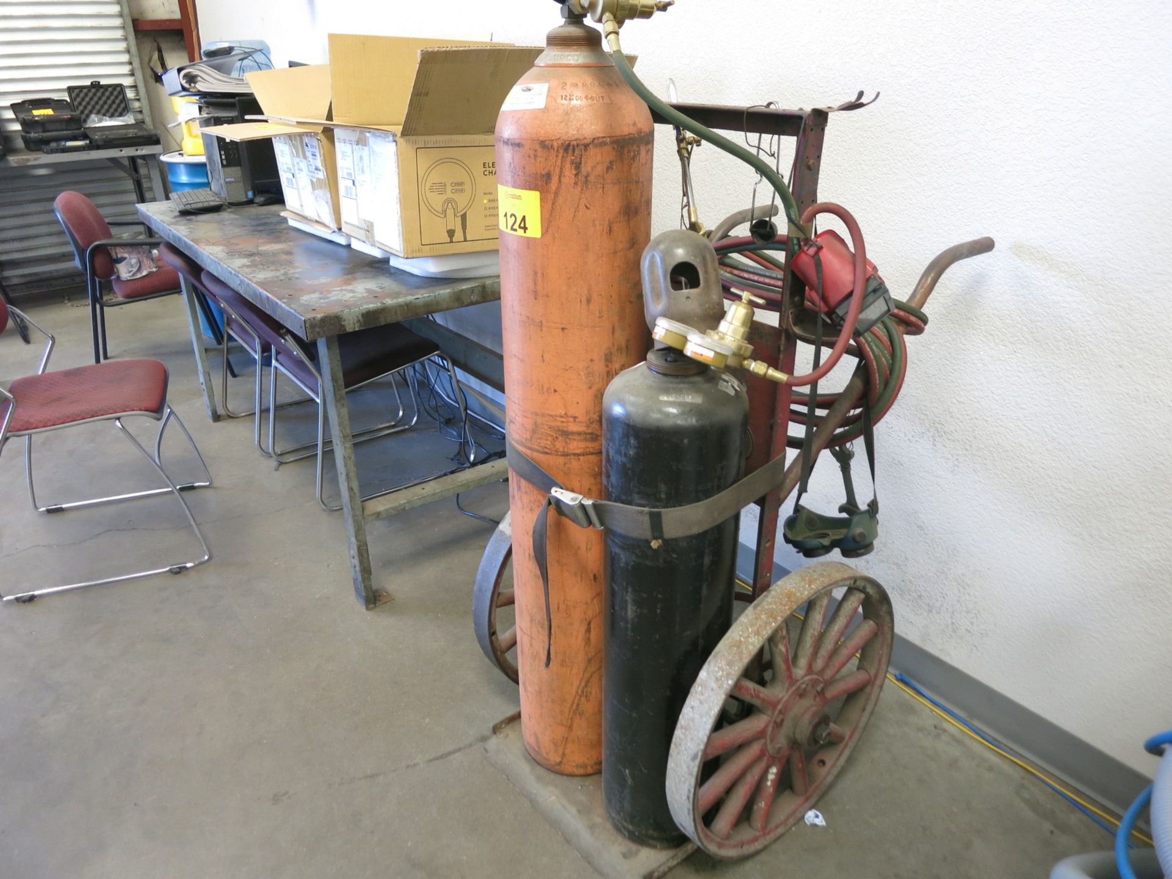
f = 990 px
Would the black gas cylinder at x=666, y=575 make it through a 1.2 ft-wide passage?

yes

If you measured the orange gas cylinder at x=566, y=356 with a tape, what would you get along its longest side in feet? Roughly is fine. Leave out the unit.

4

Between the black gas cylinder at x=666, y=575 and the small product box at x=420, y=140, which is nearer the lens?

black gas cylinder

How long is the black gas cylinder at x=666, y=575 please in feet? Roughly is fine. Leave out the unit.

3

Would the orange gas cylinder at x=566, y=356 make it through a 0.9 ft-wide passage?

yes

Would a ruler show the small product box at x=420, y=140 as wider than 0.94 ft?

yes

